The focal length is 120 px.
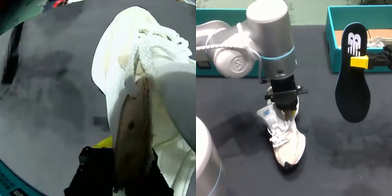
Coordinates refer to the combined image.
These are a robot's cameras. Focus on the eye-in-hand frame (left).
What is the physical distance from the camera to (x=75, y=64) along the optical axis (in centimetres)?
24.7

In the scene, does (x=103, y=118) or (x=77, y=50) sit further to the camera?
(x=77, y=50)

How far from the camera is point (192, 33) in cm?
17.2

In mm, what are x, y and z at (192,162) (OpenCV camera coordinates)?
(170, 130, 143)

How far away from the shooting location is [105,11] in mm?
241

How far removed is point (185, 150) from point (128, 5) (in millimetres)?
347

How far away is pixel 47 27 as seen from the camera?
0.969 feet

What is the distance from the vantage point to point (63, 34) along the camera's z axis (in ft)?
0.886

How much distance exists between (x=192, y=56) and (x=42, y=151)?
0.415 metres

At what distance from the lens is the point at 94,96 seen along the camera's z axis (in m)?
0.228

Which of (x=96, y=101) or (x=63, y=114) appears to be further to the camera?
(x=63, y=114)

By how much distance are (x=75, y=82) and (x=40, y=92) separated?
4.06 inches

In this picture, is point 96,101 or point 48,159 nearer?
point 96,101

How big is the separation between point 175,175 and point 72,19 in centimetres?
43.7

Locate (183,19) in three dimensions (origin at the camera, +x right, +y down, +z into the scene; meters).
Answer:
(0.194, -0.193, 0.179)

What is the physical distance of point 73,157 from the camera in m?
0.232

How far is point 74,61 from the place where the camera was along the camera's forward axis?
0.816ft

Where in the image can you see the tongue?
[133, 121]
